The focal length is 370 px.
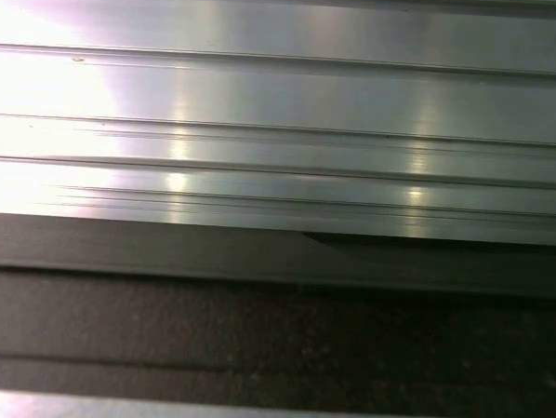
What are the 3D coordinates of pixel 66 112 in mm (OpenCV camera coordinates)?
(-123, -56, 210)

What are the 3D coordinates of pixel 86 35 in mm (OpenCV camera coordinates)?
(-108, -97, 205)

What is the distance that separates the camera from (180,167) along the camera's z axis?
0.222 m

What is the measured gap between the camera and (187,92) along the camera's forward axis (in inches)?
8.20

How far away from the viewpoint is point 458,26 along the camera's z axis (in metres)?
0.204

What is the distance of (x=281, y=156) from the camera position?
21.8 cm

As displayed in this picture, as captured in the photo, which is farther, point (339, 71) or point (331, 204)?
point (331, 204)

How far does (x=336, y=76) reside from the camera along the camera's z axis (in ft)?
0.680

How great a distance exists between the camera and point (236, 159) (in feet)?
0.719

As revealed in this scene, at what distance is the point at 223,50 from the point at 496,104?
0.156m

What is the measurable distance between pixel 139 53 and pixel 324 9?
107 mm

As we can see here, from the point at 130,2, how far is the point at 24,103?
8.5cm

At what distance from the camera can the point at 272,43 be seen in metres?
0.205

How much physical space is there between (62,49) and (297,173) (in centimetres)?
15.2

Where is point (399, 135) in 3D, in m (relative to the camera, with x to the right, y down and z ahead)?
(0.070, -0.042, 0.215)

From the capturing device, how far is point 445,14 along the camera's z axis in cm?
20.4

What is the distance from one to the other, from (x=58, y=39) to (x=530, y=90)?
267mm

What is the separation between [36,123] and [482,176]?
0.266 m

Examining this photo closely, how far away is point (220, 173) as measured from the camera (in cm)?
22.3
